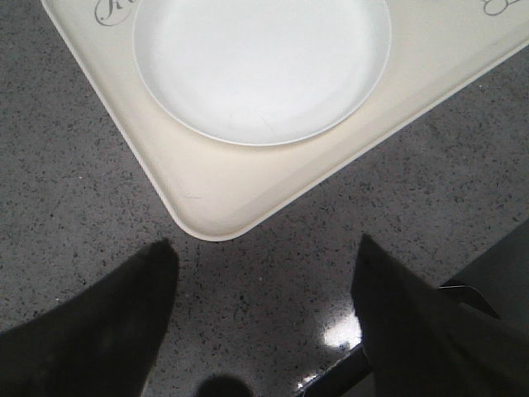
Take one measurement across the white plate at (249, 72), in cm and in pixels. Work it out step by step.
Actual span ≈ 17.3 cm
Edge pixels: (140, 72), (381, 72)
Span in pixels = 381 − 140 = 241 px
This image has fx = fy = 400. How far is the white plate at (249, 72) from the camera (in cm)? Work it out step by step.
Distance from the camera = focal length × actual span ÷ span in pixels = 400 × 17.3 ÷ 241 = 28.7 cm
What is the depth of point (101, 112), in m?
0.301
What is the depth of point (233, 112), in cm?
29.5
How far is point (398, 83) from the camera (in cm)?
30.0
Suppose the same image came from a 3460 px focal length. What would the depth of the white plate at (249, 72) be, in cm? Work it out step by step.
Distance from the camera = focal length × actual span ÷ span in pixels = 3460 × 17.3 ÷ 241 = 248.4 cm
